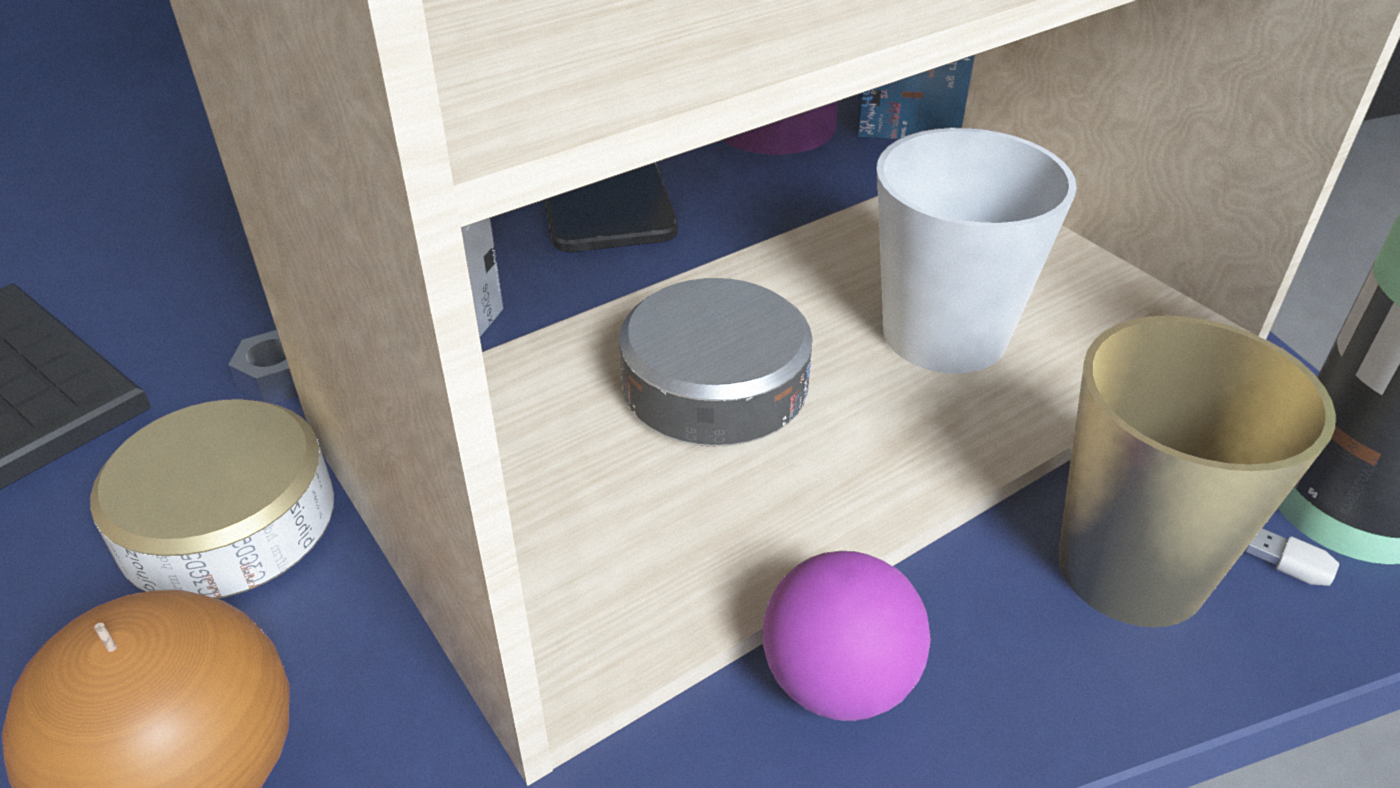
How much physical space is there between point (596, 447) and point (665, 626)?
10.0cm

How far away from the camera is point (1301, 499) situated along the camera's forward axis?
0.437 metres

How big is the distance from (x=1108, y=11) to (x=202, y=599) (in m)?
0.474

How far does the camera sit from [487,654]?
326mm

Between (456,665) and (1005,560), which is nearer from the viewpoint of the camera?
(456,665)

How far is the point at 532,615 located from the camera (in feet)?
1.303

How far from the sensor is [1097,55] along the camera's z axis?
21.21 inches

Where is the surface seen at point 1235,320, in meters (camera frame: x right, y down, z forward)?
(0.265, -0.036, 0.531)

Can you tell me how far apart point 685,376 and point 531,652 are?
0.160m

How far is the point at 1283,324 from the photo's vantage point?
1.744 m

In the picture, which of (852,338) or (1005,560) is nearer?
(1005,560)

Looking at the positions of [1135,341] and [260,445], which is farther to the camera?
[260,445]

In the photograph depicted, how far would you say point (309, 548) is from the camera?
42.7cm

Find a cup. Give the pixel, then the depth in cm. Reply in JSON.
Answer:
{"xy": [1163, 499], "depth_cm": 35.3}

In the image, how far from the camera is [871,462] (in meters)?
0.458

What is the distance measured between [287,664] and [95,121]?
1.617 feet

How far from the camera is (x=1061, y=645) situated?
39.9 centimetres

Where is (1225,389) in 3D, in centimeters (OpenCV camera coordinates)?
(19.4, -0.2, 39.7)
